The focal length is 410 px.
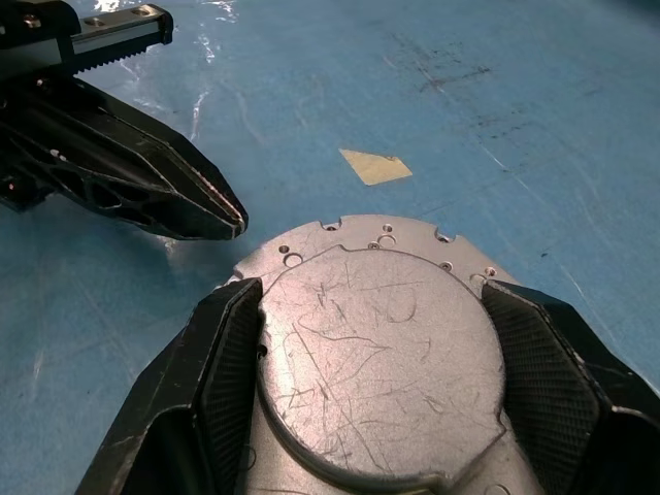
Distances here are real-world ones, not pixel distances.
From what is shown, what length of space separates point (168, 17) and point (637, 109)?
0.25 metres

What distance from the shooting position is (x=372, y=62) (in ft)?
0.82

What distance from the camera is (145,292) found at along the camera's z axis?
0.15m

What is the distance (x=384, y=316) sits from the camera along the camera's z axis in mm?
92

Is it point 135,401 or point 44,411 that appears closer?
point 135,401

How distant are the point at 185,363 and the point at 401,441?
42 millimetres

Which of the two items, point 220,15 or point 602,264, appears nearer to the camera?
point 602,264

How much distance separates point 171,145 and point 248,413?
0.07m

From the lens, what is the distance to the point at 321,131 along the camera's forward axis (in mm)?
207

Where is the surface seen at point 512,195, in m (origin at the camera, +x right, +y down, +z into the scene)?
(0.085, -0.026, 0.186)

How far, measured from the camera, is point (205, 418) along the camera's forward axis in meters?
0.06

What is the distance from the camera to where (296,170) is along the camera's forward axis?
189mm

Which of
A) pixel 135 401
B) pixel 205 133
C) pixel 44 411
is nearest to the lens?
pixel 135 401

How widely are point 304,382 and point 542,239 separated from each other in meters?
0.13

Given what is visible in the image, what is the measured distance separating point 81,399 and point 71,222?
0.251 ft

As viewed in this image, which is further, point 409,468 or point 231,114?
point 231,114

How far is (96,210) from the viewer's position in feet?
0.38

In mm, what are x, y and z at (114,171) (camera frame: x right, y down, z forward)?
(-55, -21, 106)

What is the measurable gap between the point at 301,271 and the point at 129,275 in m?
0.08

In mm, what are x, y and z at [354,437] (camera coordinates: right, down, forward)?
(5, 35, 76)

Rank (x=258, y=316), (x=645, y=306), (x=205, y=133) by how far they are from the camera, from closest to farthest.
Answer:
(x=258, y=316) < (x=645, y=306) < (x=205, y=133)

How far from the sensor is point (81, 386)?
0.420ft

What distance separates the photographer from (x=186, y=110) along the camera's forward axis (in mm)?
213
